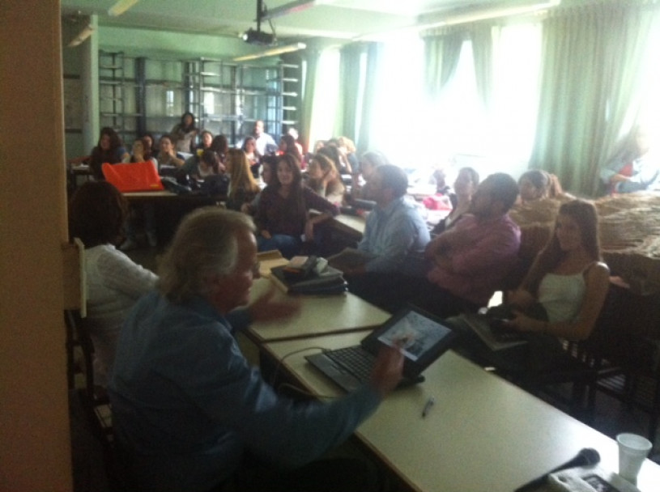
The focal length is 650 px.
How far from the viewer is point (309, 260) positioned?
3156mm

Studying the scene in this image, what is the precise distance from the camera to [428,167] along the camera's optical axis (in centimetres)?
935

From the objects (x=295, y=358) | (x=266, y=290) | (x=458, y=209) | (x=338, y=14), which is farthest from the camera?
(x=338, y=14)

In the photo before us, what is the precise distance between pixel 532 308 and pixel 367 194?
1819mm

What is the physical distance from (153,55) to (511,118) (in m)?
7.51

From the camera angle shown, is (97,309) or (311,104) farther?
(311,104)

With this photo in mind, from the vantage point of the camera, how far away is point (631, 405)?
345 centimetres

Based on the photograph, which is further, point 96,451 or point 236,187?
point 236,187

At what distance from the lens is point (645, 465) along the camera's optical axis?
1584mm

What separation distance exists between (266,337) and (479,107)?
6.76 metres

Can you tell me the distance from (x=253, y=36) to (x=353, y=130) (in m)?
4.17

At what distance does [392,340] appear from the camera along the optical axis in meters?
2.14

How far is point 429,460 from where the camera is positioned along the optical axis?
1580 mm

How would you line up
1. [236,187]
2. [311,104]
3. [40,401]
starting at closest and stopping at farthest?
[40,401] < [236,187] < [311,104]

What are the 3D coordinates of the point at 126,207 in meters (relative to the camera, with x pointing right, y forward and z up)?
(-0.88, 2.81, 0.17)

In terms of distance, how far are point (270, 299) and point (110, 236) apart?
28.8 inches

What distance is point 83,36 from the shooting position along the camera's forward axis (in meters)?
9.34

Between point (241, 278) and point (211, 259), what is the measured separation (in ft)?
0.33

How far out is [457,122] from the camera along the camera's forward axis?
30.2ft

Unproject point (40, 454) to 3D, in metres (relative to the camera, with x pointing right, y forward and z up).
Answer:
(-0.42, 0.93, -0.30)

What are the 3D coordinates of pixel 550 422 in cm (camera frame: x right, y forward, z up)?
(62, 181, -50)

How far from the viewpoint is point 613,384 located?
12.5 feet
